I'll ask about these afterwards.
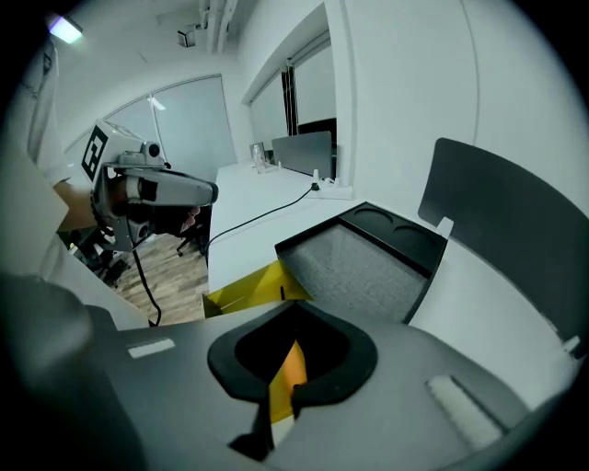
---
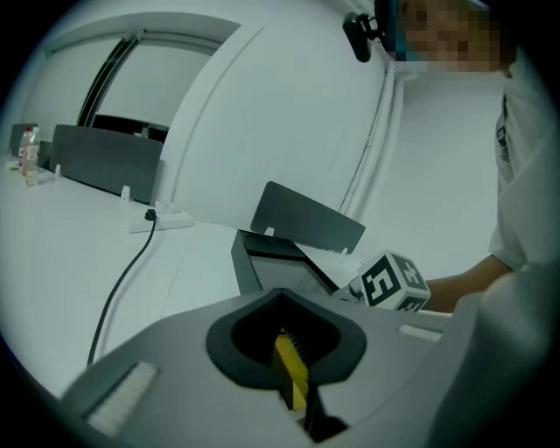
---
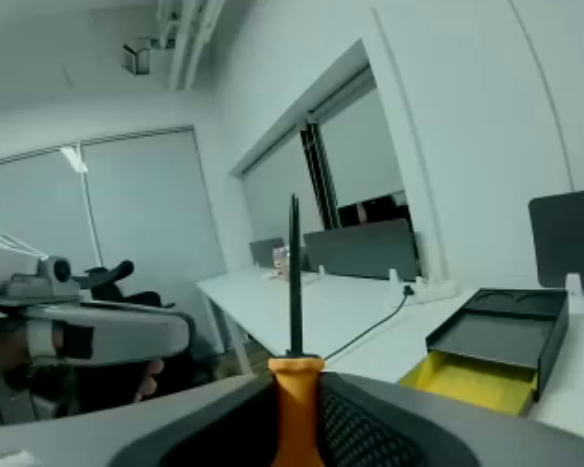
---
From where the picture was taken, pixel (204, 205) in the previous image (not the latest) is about 22.3 inches away.
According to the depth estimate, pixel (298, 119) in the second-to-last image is 23.0 inches from the camera.
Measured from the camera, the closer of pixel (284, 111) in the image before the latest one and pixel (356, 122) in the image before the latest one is pixel (284, 111) in the image before the latest one.
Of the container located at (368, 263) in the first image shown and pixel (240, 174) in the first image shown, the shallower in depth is the container located at (368, 263) in the first image shown.
